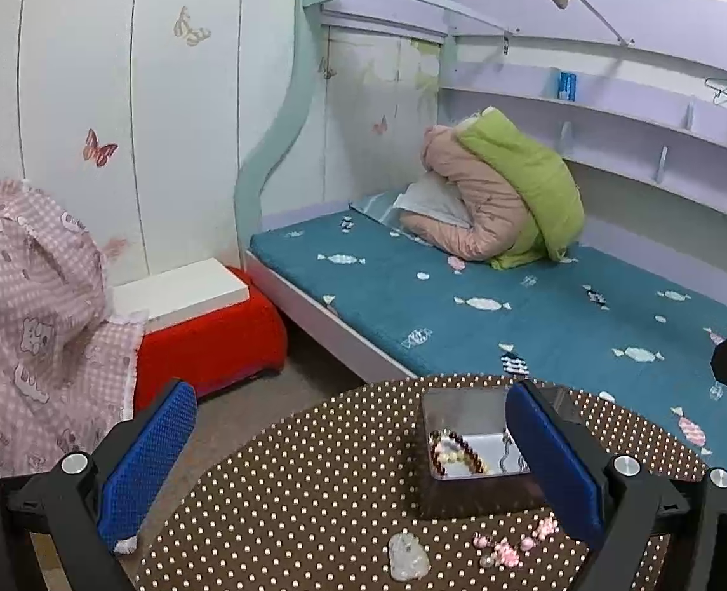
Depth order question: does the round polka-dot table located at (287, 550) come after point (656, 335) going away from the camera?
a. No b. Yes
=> a
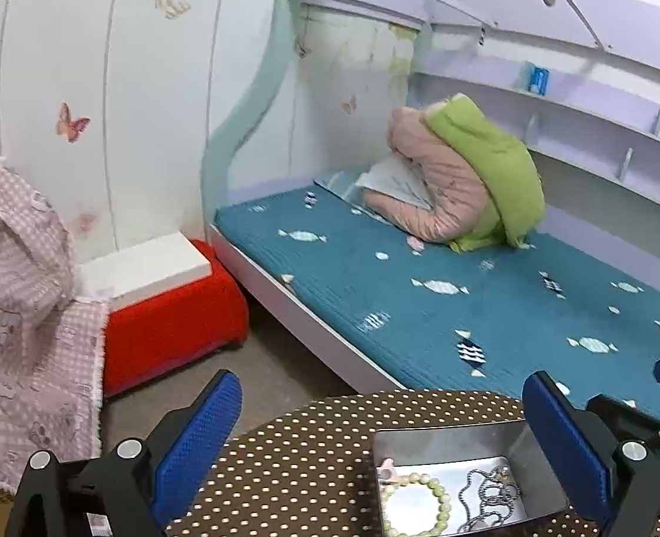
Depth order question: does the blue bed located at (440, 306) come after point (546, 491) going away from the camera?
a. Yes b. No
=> a
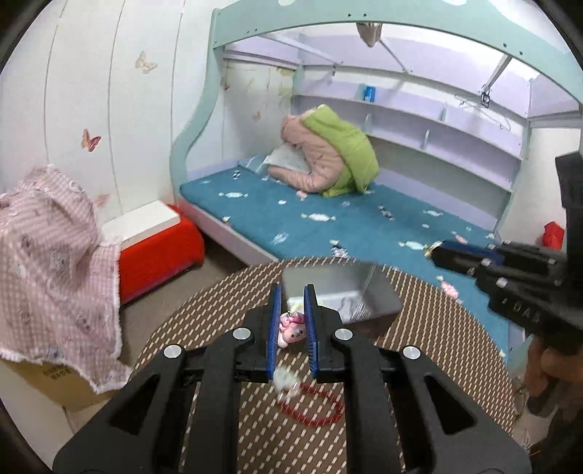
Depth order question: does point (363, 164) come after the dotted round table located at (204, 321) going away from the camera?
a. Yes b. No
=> a
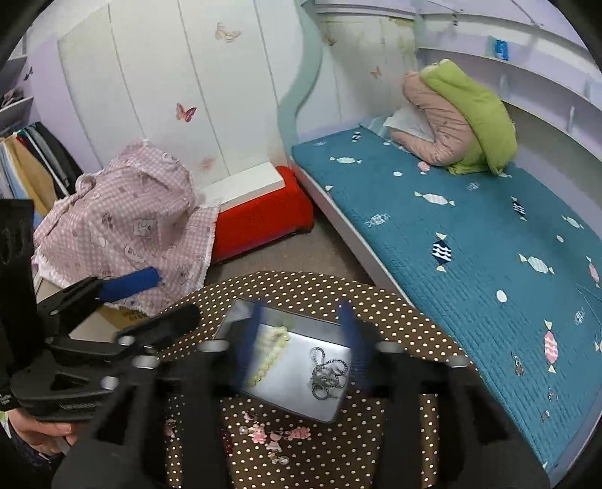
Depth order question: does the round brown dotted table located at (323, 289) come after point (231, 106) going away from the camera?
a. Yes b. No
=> b
